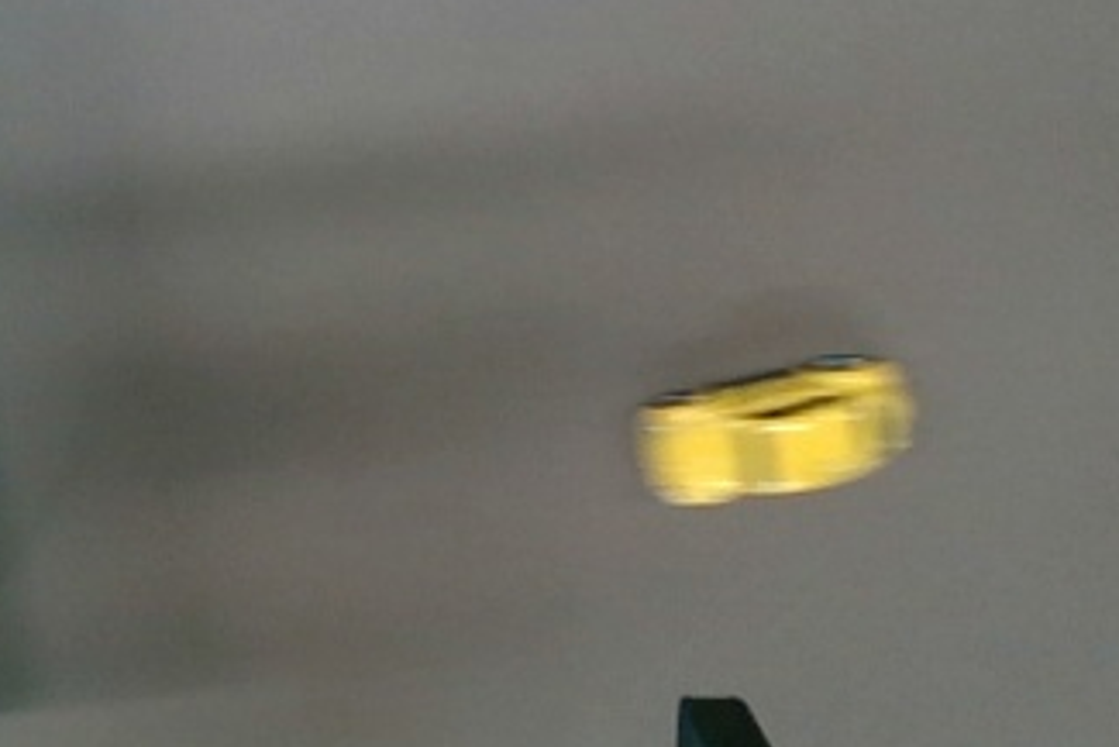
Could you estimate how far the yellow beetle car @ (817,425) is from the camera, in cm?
Depth: 54.8 centimetres.
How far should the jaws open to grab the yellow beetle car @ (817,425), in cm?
Somewhere near 4.9 centimetres.
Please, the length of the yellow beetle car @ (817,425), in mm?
About 121 millimetres.
